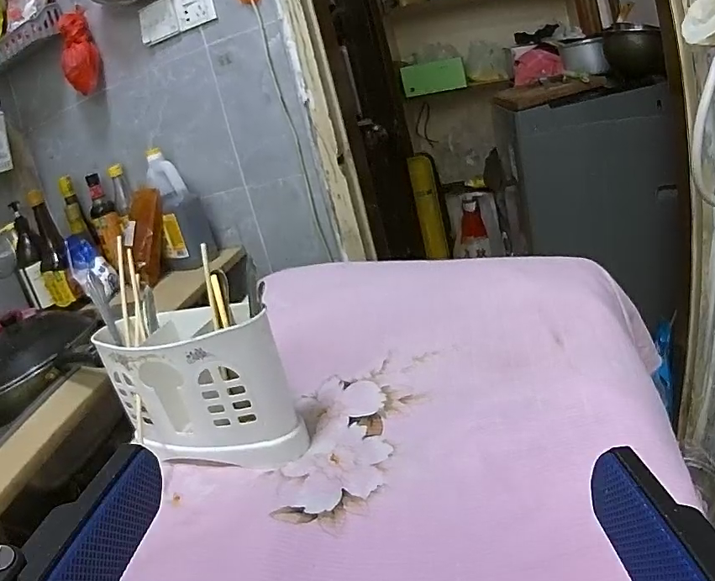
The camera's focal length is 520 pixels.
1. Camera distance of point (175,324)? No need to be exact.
It's about 0.47 m away.
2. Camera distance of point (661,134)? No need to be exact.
It's about 1.11 m away.
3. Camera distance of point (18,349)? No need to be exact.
It's about 0.71 m away.
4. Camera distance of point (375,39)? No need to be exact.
It's about 1.67 m away.
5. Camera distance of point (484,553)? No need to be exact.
It's about 0.29 m away.
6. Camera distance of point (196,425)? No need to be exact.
It's about 0.42 m away.
